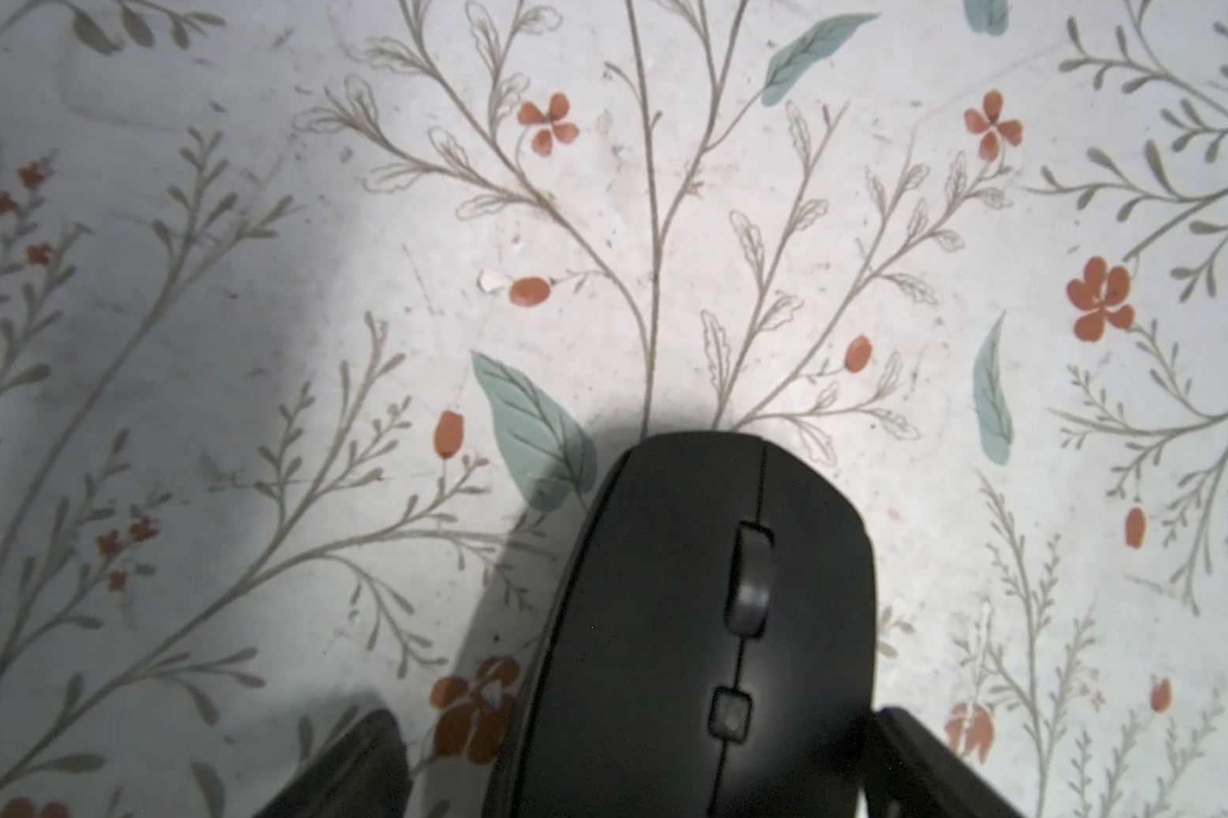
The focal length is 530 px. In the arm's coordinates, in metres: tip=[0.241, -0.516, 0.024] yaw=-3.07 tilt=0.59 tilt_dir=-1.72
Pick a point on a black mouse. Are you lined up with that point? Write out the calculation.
Black mouse: pixel (692, 618)
Where the gripper would land: (628, 735)
Gap right in the picture ≈ 0.008 m
Gap up in the picture ≈ 0.023 m
Picture right, in the arm's axes = (cos(yaw), sin(yaw)) = (cos(-3.07), sin(-3.07)) = (-0.997, -0.072)
Picture up, in the arm's axes = (-sin(yaw), cos(yaw)) = (0.072, -0.997)
Move = gap right × picture right + gap up × picture up = 0.008 × (-0.997, -0.072) + 0.023 × (0.072, -0.997) = (-0.006, -0.024) m
Goal = tip + move = (0.241, -0.516) + (-0.006, -0.024) = (0.235, -0.540) m
Distance to move = √((-0.006)² + (-0.024)²) = 0.025 m
Lined up (within 0.02 m)? 0.025 ≥ 0.02, so no
